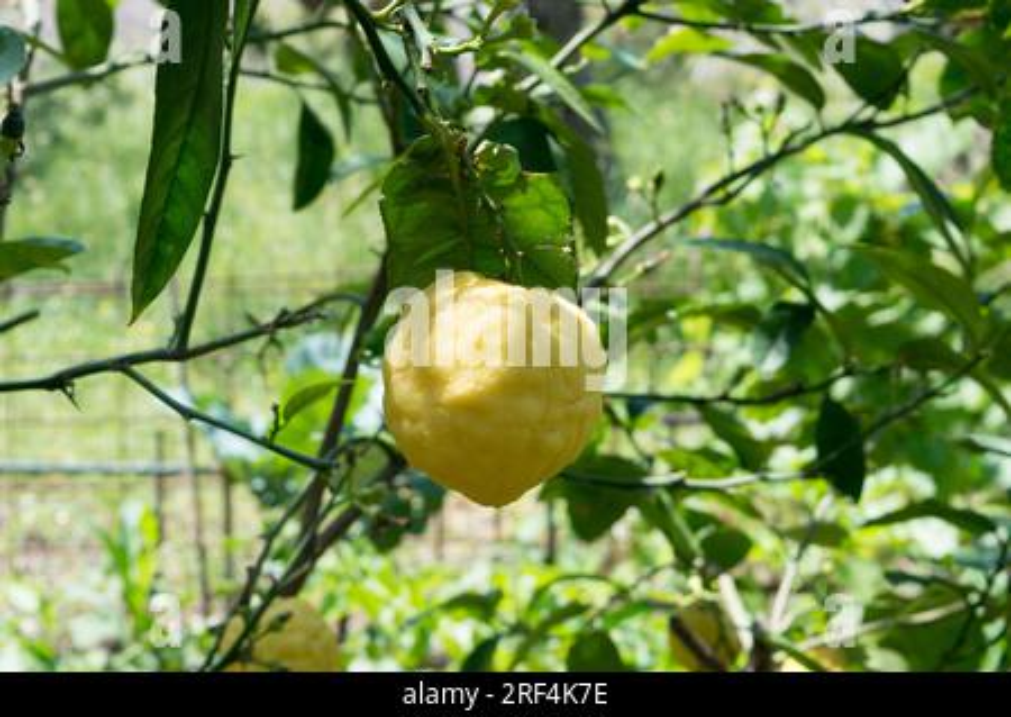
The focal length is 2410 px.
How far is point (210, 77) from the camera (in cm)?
81.3
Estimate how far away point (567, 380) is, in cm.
84.1
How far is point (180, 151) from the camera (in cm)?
83.0
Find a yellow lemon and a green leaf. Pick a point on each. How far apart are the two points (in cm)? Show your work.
Yellow lemon: at (493, 385), depth ≈ 83.2 cm
Green leaf: at (475, 216), depth ≈ 89.2 cm
Difference in the image plane ≈ 6.2 cm
Depth difference = 89.2 - 83.2 = 6.0 cm
Total distance = √(difference in the image plane² + depth difference²) = √(6.2² + 6.0²) = 8.6 cm
